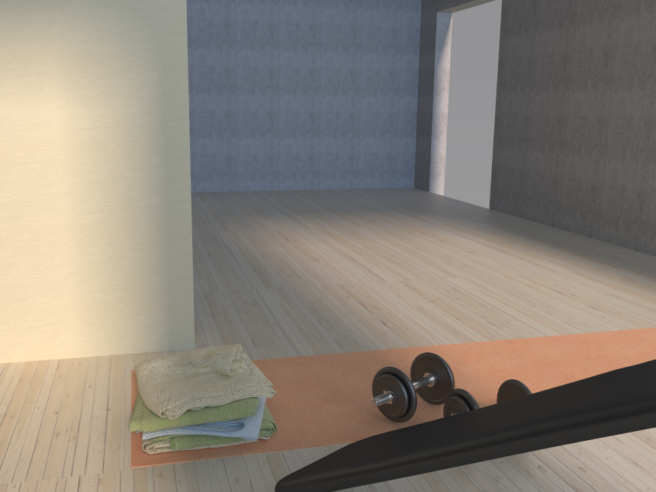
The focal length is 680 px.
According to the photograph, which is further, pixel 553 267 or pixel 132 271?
pixel 553 267

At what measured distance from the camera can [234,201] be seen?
7073 mm

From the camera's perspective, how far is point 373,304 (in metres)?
3.42

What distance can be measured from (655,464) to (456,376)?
747 millimetres

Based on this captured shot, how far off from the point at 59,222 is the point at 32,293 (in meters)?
0.29

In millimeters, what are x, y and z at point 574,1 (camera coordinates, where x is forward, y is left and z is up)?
(5392, -1936, 1924)

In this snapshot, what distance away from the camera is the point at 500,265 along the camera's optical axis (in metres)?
4.33

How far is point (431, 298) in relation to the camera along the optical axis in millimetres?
3554

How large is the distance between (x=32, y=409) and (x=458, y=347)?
1.64 metres

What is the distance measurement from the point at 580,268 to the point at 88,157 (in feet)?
10.2

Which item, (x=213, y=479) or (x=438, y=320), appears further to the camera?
(x=438, y=320)

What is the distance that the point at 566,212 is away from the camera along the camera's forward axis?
560 centimetres

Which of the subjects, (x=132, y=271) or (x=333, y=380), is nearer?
(x=333, y=380)

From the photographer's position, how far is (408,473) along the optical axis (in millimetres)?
1246

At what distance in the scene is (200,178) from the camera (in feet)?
25.7

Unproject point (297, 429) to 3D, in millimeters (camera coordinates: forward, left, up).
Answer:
(2075, 95, -563)

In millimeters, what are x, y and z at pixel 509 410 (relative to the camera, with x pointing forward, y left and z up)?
(1299, -344, -311)

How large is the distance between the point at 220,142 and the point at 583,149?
409 cm

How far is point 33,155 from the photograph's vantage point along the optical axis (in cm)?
244

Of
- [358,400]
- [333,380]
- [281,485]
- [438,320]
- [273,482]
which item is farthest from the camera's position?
[438,320]

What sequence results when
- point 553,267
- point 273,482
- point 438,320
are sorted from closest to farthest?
point 273,482, point 438,320, point 553,267

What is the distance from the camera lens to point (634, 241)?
192 inches

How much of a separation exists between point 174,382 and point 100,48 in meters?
1.26
